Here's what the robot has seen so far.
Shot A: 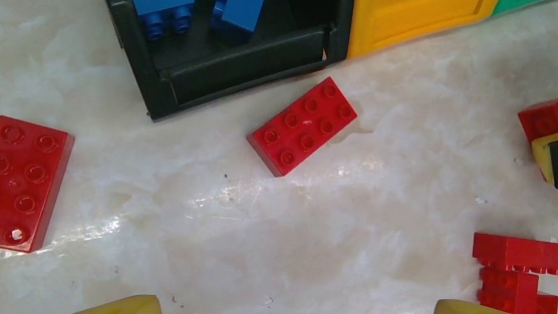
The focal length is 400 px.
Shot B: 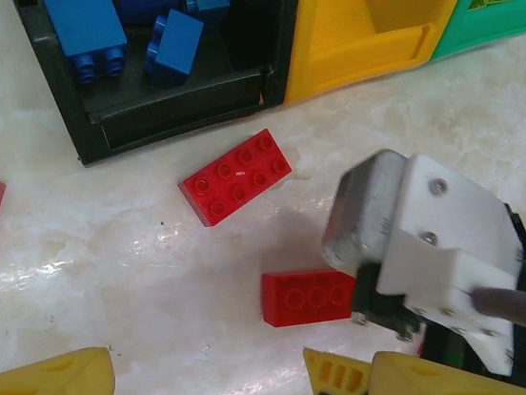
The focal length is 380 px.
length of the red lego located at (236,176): 7 cm
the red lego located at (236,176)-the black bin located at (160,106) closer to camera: the black bin
